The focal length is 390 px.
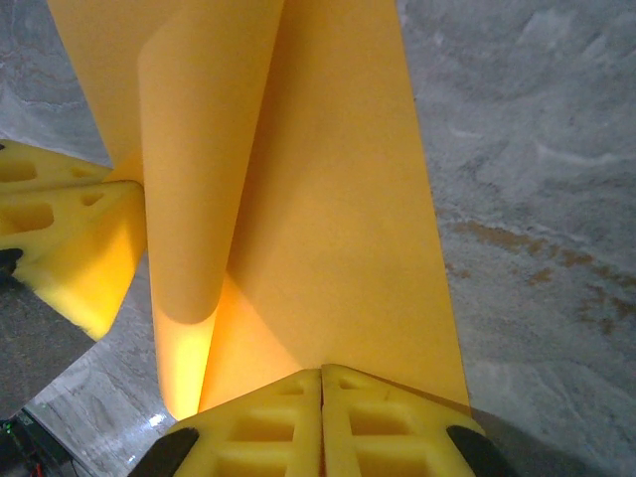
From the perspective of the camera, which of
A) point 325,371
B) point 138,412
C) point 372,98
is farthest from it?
point 138,412

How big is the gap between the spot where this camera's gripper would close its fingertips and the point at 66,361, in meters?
0.069

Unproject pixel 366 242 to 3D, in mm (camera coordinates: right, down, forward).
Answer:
(9, 1, 74)

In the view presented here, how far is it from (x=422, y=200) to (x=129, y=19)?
0.085 metres

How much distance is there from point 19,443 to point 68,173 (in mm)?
414

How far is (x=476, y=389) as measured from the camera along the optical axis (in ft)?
0.230

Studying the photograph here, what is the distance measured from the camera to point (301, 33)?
0.067 m

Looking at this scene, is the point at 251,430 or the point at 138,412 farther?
the point at 138,412

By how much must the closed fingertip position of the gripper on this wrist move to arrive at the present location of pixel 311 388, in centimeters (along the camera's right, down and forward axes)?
(-0.3, -0.5, -1.5)

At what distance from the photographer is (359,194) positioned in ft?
0.233

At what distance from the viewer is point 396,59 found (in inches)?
2.34

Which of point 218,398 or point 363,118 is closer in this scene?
point 363,118

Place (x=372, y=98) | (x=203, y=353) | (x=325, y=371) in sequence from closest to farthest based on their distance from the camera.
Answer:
1. (x=372, y=98)
2. (x=325, y=371)
3. (x=203, y=353)

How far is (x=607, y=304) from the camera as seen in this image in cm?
5.3

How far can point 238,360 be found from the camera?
11.3cm

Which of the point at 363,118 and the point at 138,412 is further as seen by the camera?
the point at 138,412

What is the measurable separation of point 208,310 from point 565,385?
0.260 ft

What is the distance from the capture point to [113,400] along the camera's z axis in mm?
204

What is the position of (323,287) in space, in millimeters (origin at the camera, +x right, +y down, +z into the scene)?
(1, 11, 84)

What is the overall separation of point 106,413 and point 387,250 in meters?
0.223

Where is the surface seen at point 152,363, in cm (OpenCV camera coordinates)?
(-6.7, 5.0, 15.6)

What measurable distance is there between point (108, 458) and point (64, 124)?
223 mm

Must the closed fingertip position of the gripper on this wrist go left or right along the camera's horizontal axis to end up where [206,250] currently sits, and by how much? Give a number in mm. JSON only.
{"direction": "left", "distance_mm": 27}

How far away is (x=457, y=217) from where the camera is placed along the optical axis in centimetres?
6.2

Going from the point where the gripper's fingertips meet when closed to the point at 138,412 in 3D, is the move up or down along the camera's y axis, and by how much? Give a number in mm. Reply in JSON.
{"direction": "down", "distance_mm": 49}

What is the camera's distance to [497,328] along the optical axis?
0.064 metres

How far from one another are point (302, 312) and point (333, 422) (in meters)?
0.029
